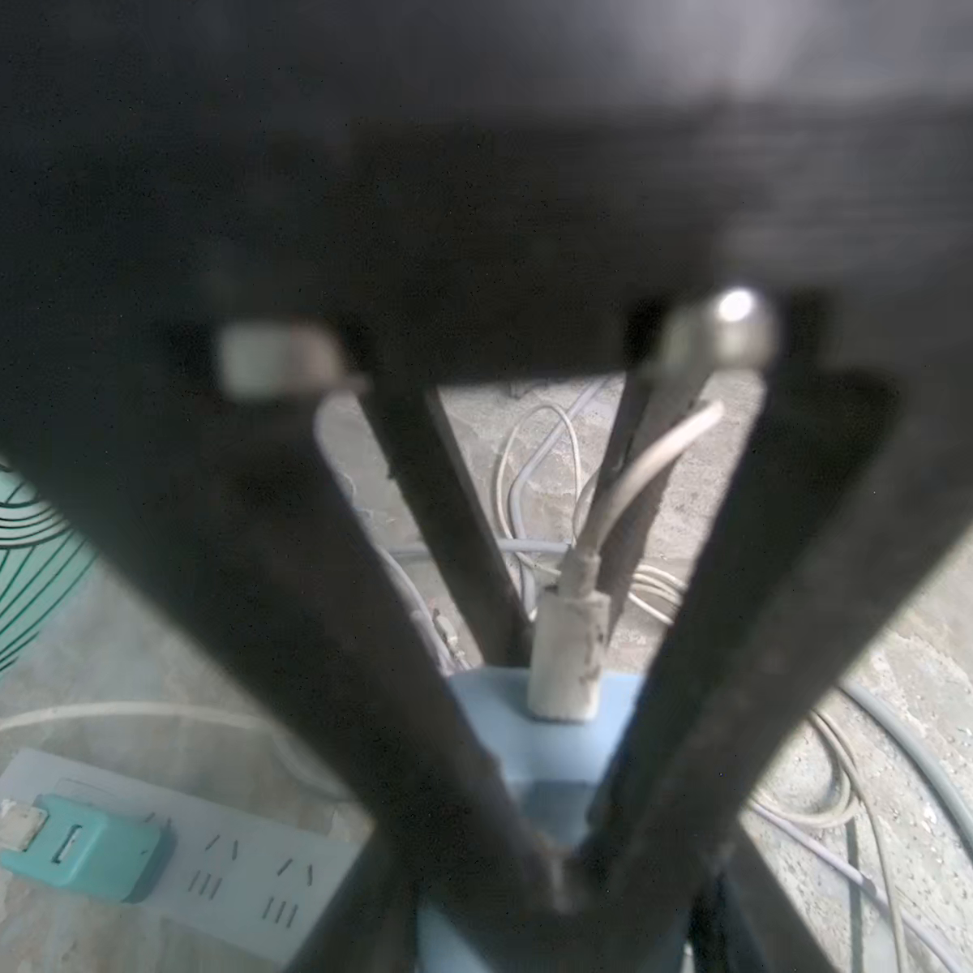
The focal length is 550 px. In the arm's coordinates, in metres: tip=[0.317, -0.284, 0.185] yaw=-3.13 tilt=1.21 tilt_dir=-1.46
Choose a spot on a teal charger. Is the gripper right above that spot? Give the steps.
Teal charger: pixel (81, 849)
Going straight down, the gripper lands at: (652, 931)
Offset right in the picture ~ -0.218 m
Offset up in the picture ~ 0.022 m
Picture right, in the arm's axes = (cos(yaw), sin(yaw)) = (cos(-3.13), sin(-3.13)) = (-1.000, -0.012)
Picture up, in the arm's axes = (-sin(yaw), cos(yaw)) = (0.012, -1.000)
Move = offset right * picture right + offset up * picture up = -0.218 * (-1.000, -0.012) + 0.022 * (0.012, -1.000) = (0.218, -0.019) m
New position = tip + move = (0.317, -0.284) + (0.218, -0.019) = (0.535, -0.303) m
Length of the move = sqrt(0.218**2 + (-0.019)**2) = 0.219 m
Lined up (within 0.02 m)? 0.219 >= 0.02, so no
